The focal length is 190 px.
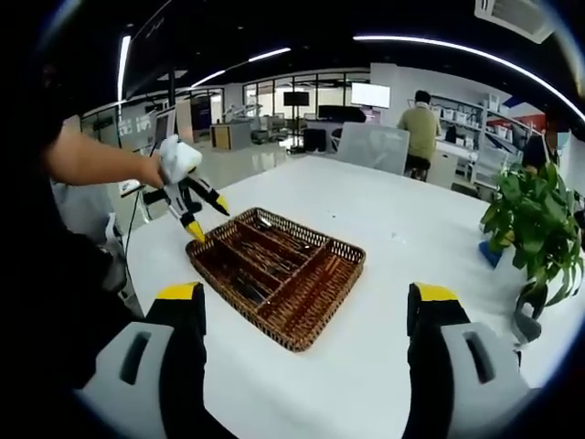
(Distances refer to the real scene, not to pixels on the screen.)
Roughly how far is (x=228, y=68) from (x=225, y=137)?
218.6 centimetres

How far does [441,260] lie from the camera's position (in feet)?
1.39

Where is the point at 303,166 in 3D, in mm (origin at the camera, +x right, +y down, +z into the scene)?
(9, -209, 1072)

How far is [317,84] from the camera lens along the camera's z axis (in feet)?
16.12

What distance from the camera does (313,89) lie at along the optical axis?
16.805 feet

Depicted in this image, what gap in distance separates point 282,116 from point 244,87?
2091 mm

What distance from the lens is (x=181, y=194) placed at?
1.076 ft

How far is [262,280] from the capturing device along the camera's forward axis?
36.9cm

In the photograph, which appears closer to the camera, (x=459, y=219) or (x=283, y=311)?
(x=283, y=311)

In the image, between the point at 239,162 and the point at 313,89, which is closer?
the point at 239,162

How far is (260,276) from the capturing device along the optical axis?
1.213ft

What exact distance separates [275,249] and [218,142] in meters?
5.33

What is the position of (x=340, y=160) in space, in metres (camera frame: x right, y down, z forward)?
(0.250, -0.287, 1.234)

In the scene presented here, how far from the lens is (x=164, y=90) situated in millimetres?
4215

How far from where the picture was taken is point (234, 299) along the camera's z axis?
0.29m

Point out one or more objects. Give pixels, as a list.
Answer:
- plant [530,214]

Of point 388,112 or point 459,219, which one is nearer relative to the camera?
point 459,219

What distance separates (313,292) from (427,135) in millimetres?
2197
